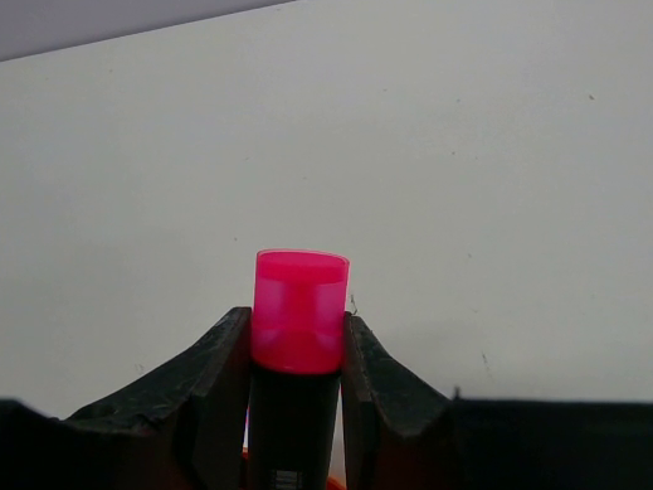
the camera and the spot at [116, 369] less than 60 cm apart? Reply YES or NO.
YES

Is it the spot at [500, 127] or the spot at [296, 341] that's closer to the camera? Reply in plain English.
Of the spot at [500, 127] and the spot at [296, 341], nearest the camera position is the spot at [296, 341].

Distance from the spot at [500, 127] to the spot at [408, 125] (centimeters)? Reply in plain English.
The distance separating the spot at [408, 125] and the spot at [500, 127] is roughly 6.4 cm.

